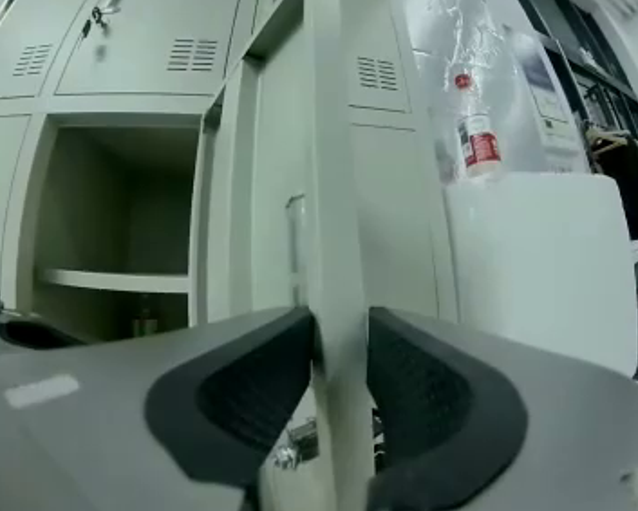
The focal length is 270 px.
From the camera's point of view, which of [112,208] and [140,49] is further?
[112,208]

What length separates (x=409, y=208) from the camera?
1.202 feet

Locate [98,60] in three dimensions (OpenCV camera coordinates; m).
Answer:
(-0.337, -0.257, 0.276)

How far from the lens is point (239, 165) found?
19.4cm

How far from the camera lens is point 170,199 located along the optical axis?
2.214 feet

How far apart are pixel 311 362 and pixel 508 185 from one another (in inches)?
14.79

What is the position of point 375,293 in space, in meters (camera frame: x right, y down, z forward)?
(0.070, 0.050, 0.352)

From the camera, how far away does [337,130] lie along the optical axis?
11.2 cm

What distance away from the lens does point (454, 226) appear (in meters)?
0.382

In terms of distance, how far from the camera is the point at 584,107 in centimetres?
153.0

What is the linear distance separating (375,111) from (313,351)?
0.359m

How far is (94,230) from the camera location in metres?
0.469

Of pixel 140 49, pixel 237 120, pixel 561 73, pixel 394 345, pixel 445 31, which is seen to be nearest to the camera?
pixel 394 345

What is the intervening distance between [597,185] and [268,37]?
0.656 metres

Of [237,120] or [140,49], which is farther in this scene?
[140,49]

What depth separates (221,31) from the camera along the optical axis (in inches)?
12.37

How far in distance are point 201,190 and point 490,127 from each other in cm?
48.1

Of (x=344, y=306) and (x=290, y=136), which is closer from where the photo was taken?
(x=344, y=306)

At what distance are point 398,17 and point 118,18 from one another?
1.686 ft

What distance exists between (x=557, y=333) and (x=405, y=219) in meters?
0.310

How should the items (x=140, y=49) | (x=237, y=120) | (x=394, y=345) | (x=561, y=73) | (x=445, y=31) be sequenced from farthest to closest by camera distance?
1. (x=561, y=73)
2. (x=445, y=31)
3. (x=140, y=49)
4. (x=237, y=120)
5. (x=394, y=345)

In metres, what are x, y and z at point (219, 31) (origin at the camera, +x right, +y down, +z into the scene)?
(-0.163, -0.327, 0.313)

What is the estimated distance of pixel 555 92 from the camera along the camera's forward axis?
3.552 ft
